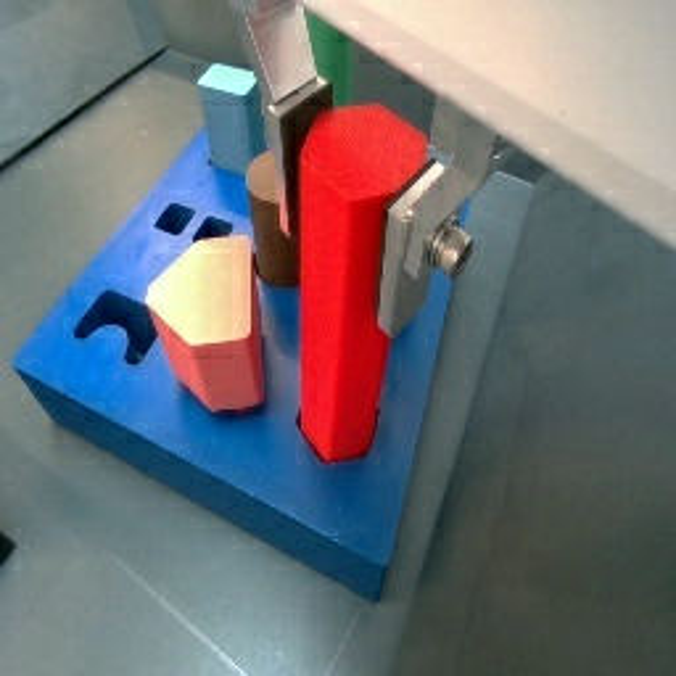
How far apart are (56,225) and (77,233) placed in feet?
0.080

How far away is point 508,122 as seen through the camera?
0.233ft

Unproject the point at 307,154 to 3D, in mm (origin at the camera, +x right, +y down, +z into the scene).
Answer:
(-7, -42, 125)

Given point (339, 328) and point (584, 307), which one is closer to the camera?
point (339, 328)

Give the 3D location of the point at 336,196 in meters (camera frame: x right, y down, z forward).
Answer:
(0.002, -0.030, 0.118)

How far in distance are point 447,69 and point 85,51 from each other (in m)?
0.545

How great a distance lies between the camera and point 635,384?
19.0cm

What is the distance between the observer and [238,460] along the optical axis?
0.205 m

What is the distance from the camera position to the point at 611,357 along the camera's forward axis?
0.682 feet

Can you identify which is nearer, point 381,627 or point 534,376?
point 381,627

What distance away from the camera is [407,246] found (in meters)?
0.120

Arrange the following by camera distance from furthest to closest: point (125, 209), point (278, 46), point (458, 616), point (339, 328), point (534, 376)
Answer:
point (125, 209), point (534, 376), point (458, 616), point (339, 328), point (278, 46)

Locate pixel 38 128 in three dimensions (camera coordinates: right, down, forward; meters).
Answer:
(-0.310, -0.167, 0.433)

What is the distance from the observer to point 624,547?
6.05 inches

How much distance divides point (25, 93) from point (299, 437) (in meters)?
0.440

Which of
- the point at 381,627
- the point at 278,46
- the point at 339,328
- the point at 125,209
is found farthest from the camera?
the point at 125,209

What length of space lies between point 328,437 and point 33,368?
17.6 centimetres

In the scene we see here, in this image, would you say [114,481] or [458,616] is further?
[114,481]

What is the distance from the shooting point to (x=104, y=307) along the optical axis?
10.40 inches

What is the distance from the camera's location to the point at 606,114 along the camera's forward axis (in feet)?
0.198

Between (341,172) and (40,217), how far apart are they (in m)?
0.374

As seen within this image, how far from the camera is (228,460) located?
20.5 cm

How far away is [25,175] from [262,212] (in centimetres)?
32.8
